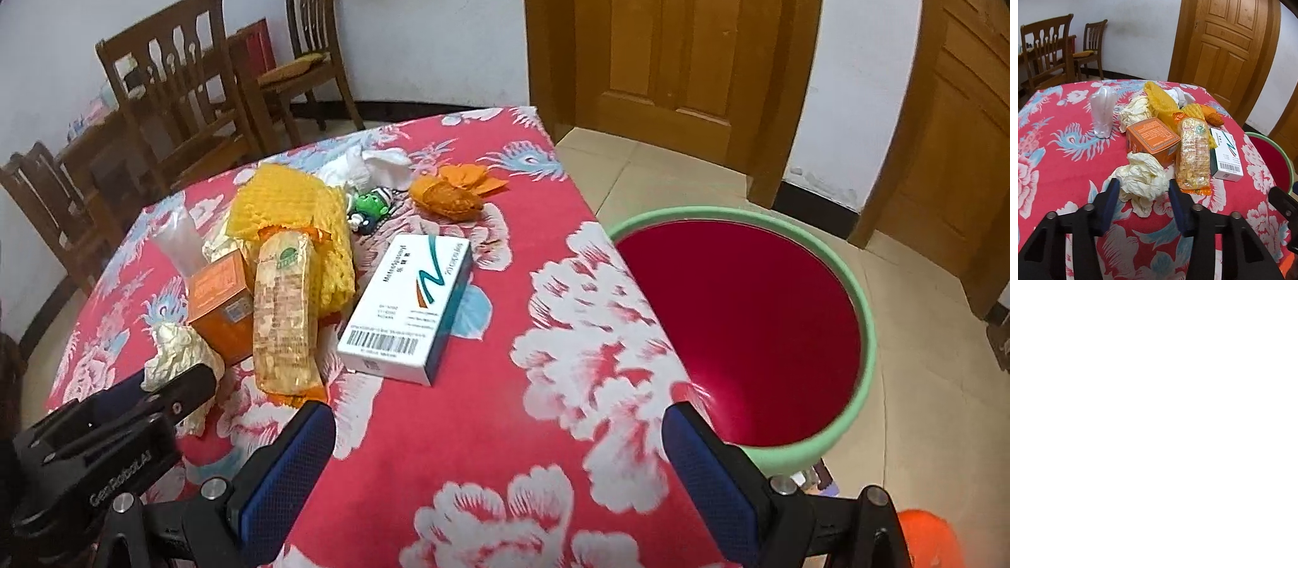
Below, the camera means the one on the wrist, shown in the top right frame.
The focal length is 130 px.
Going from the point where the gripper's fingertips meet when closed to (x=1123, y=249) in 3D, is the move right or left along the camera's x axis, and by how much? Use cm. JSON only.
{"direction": "left", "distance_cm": 1.7}

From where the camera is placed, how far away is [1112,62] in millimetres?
1524

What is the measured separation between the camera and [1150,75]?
1462 millimetres

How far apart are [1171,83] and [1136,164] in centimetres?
36.2

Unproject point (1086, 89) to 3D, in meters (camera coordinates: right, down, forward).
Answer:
(-0.184, -0.135, 0.296)

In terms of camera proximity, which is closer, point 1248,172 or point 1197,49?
point 1248,172

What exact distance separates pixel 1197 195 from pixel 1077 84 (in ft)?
1.317

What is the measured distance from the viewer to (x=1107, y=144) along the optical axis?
0.602ft

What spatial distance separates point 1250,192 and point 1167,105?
19.1 centimetres

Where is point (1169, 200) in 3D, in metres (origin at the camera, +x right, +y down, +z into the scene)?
(0.014, 0.069, 0.141)

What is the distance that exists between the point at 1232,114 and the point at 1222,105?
0.572 ft

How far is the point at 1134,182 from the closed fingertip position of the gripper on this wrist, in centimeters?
2.5

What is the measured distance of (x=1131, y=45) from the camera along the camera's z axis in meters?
1.278

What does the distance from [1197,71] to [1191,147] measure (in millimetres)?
1532

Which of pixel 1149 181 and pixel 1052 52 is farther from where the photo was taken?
pixel 1052 52

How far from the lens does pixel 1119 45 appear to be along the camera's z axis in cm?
132.4

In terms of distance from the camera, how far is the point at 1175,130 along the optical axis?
0.168m

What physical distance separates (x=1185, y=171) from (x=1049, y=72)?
3.671 ft

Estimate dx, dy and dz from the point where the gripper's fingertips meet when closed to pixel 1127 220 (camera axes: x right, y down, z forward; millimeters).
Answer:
(-17, 41, -11)

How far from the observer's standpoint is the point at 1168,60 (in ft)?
4.147

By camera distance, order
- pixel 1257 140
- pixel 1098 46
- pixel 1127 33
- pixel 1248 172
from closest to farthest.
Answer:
pixel 1248 172 < pixel 1257 140 < pixel 1127 33 < pixel 1098 46

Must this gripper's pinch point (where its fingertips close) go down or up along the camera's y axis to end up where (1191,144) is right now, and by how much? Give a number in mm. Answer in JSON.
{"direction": "up", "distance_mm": 37}

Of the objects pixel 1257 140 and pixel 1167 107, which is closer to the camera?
pixel 1167 107

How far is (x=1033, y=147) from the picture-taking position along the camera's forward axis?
0.482 feet

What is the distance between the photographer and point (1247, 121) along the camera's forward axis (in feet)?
4.014

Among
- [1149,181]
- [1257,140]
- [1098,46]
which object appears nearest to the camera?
[1149,181]

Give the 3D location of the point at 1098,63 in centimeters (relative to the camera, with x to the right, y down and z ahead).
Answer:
(-76.2, -103.3, 144.0)
